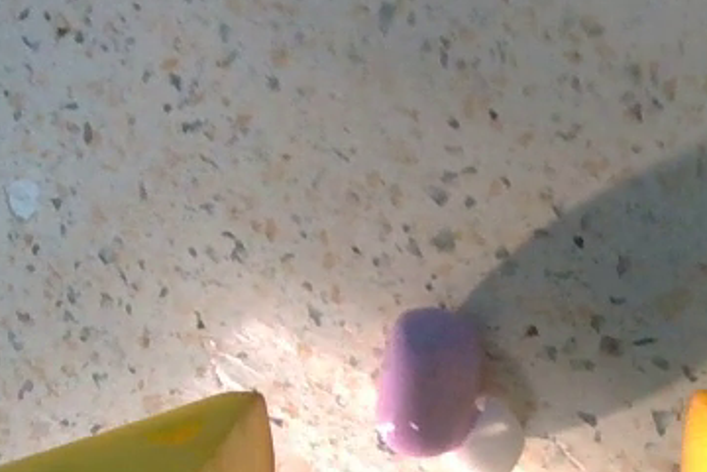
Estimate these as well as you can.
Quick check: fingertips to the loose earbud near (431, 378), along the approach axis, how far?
12 millimeters.

